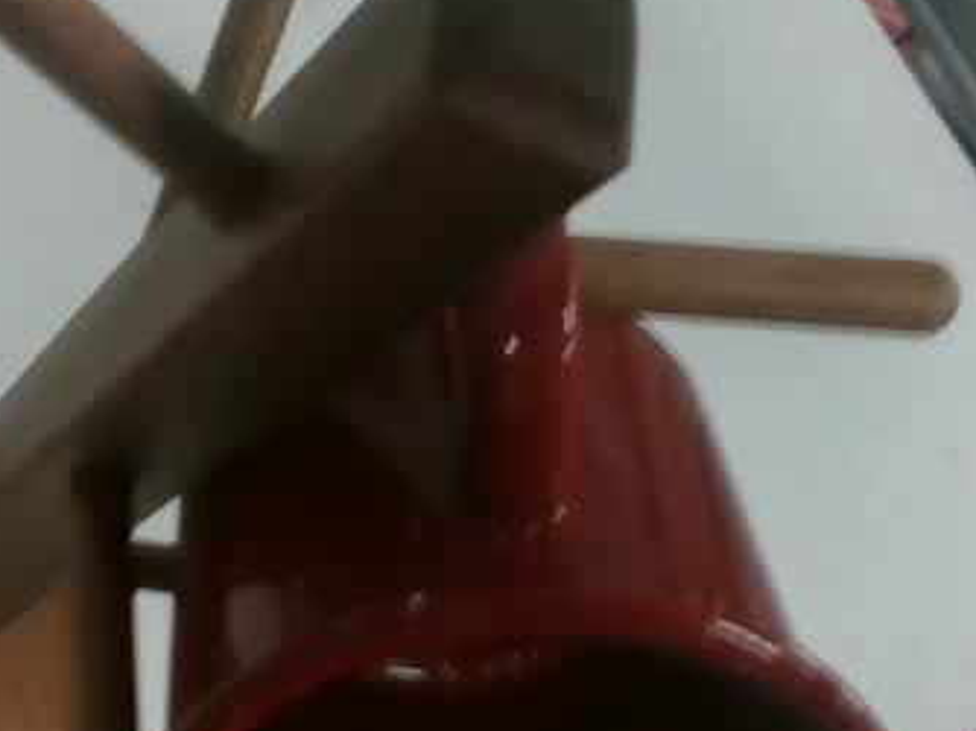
### What's the camera depth reading for the dark square post?
1. 4.4 inches
2. 15.6 inches
3. 29.4 inches
4. 8.2 inches
4.

### How much distance separates the camera from the peg?
1. 21.3 inches
2. 5.1 inches
3. 8.2 inches
4. 13.2 inches
3.

### In the real world, how long is the peg?
1. 2.5 inches
2. 5.3 inches
3. 3.6 inches
4. 1.7 inches
4.

